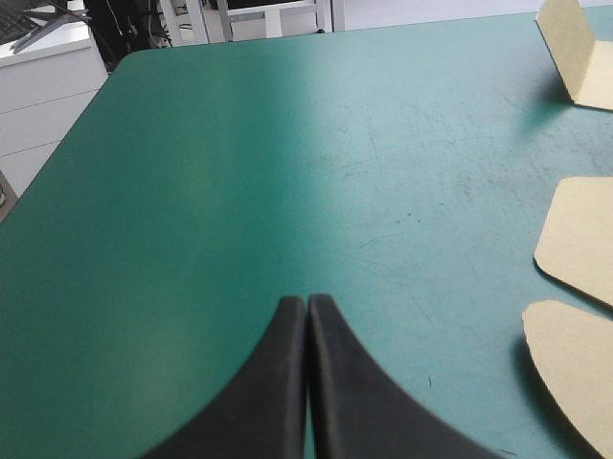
In terms of depth, which comes first from the camera: the spot at column 403, row 343 or the spot at column 524, row 414?
the spot at column 524, row 414

Please identify which of the spot at column 469, row 391 and the spot at column 469, row 120 is nearest the camera.
the spot at column 469, row 391

depth from camera for the spot at column 561, row 249
0.329 meters

How far does the spot at column 95, row 273 lie from the point of view of this shot?
0.352 meters

